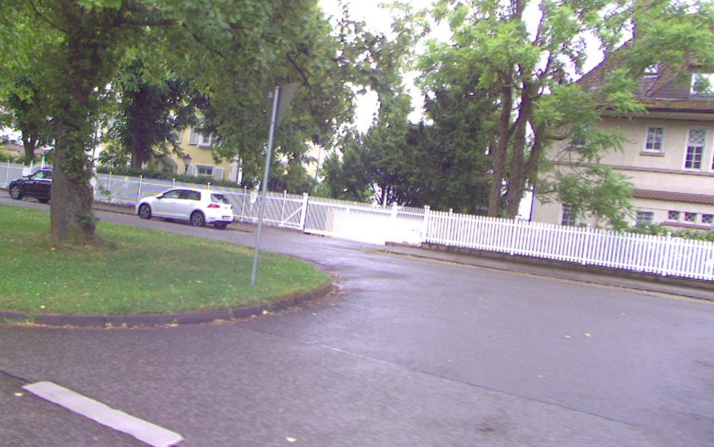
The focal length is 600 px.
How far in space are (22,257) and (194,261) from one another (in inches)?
117

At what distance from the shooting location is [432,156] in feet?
98.8

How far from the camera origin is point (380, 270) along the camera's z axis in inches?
551

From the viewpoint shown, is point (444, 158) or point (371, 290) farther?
point (444, 158)

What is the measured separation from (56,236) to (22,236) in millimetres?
626

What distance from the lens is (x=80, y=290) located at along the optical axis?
291 inches

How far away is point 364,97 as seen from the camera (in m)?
9.01

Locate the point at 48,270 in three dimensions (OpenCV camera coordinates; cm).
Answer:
(-460, 68, 849)

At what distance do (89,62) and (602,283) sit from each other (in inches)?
627

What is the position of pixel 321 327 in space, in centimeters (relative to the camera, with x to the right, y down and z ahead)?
(-46, 127, 767)

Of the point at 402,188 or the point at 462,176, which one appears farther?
the point at 402,188

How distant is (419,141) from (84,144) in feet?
72.9

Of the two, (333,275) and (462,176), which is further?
(462,176)

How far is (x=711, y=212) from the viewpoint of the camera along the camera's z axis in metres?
27.8

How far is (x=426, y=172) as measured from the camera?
29.4 metres

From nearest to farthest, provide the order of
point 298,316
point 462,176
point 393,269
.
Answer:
point 298,316, point 393,269, point 462,176

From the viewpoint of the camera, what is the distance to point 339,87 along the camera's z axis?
9090mm

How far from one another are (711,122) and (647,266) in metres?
9.71

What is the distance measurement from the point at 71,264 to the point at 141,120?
24420 millimetres

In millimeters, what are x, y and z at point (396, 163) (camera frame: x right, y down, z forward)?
(1945, -2966, 31406)

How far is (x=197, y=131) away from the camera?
32227mm

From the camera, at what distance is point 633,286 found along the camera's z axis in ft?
63.9

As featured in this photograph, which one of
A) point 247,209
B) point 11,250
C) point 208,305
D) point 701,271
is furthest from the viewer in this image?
point 247,209
